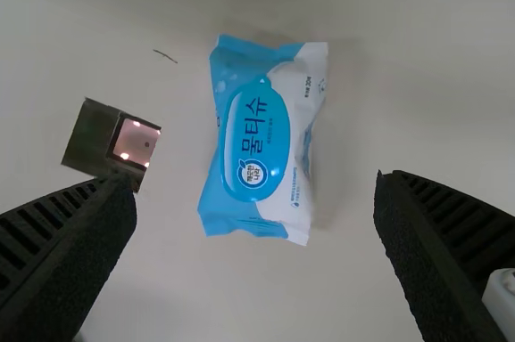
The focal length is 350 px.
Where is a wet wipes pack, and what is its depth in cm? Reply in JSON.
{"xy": [268, 90], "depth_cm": 23.1}
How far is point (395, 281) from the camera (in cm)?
28.4
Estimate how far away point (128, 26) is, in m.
0.29
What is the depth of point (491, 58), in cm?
28.0
